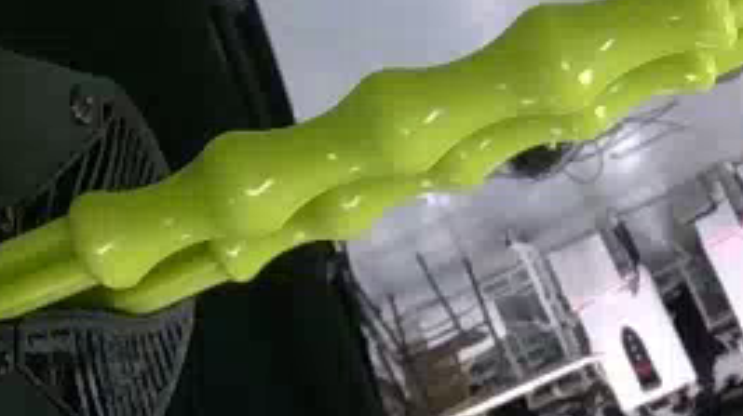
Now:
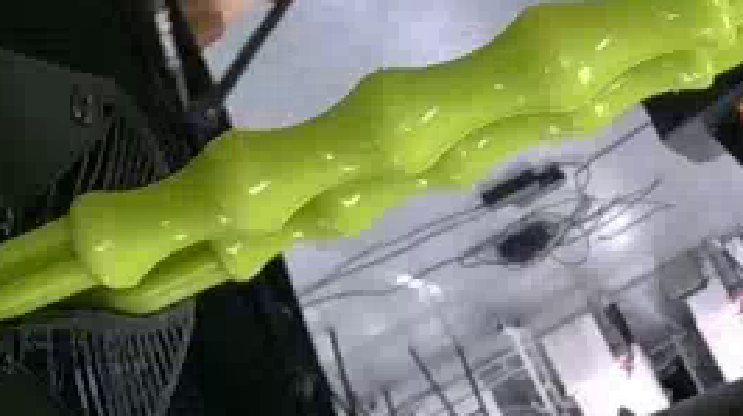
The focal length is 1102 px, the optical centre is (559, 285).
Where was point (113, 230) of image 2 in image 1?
moved
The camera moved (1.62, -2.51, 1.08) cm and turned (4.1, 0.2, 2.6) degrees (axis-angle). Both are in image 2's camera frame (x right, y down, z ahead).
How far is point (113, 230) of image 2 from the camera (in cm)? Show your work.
Same point in image 1: it moved, so can't triangulate
Estimated depth ≈ 15.9 cm
